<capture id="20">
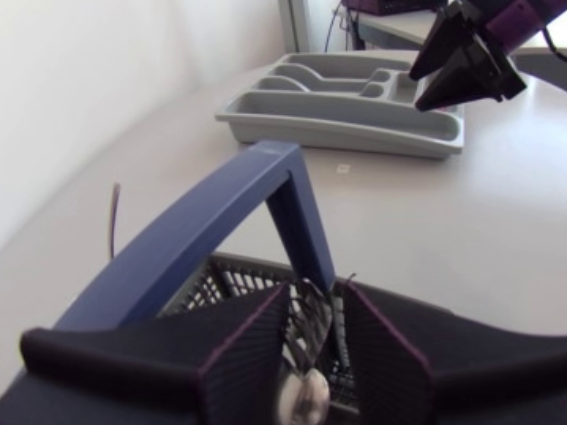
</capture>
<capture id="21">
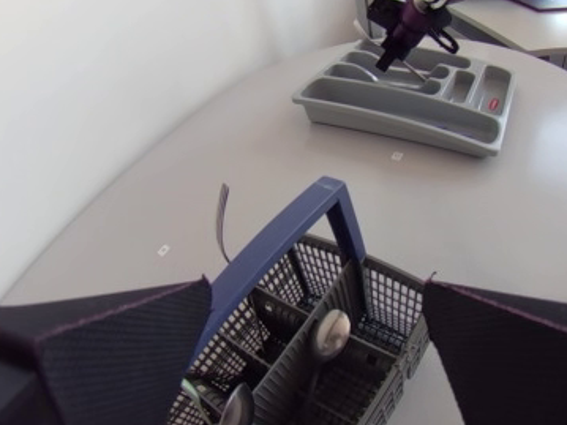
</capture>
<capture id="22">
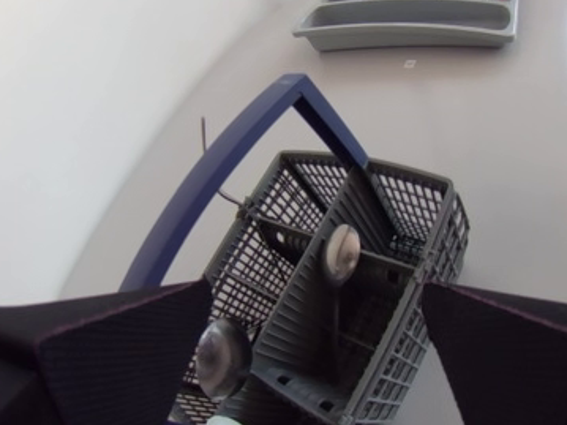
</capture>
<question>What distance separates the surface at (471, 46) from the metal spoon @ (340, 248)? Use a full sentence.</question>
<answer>A straight line from the surface at (471, 46) to the metal spoon @ (340, 248) would be 38.2 centimetres long.</answer>
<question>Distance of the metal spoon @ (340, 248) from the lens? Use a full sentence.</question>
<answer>The camera is separated from the metal spoon @ (340, 248) by 22.7 centimetres.</answer>
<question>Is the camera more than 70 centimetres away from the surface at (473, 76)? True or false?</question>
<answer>False</answer>
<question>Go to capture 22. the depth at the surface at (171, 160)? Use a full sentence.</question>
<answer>The surface at (171, 160) appears at a camera distance of 63.7 centimetres.</answer>
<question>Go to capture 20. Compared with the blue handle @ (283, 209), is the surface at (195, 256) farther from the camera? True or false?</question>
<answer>False</answer>
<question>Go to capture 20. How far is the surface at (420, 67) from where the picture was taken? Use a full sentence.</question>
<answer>Seen from the camera, the surface at (420, 67) lies at a depth of 32.8 centimetres.</answer>
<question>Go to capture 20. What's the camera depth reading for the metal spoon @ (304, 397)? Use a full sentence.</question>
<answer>The depth of the metal spoon @ (304, 397) is 14.5 centimetres.</answer>
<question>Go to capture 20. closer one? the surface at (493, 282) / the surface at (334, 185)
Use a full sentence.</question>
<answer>When the surface at (493, 282) and the surface at (334, 185) are compared by distance to the camera, the closer is the surface at (493, 282).</answer>
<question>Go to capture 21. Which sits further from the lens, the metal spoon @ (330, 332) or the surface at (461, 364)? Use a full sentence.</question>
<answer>Between the surface at (461, 364) and the metal spoon @ (330, 332), the object deeper in the scene is the metal spoon @ (330, 332).</answer>
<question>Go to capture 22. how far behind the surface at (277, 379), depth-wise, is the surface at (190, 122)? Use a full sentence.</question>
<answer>From the viewpoint, the surface at (190, 122) is farther than the surface at (277, 379) by approximately 46.1 centimetres.</answer>
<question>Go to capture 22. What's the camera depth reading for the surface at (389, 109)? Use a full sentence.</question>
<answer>The estimated depth of the surface at (389, 109) from the camera is 42.5 centimetres.</answer>
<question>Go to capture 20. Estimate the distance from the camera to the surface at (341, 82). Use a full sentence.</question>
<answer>The surface at (341, 82) lies at roughly 62.5 centimetres from the camera.</answer>
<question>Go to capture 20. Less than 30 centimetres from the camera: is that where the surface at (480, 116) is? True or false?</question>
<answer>False</answer>
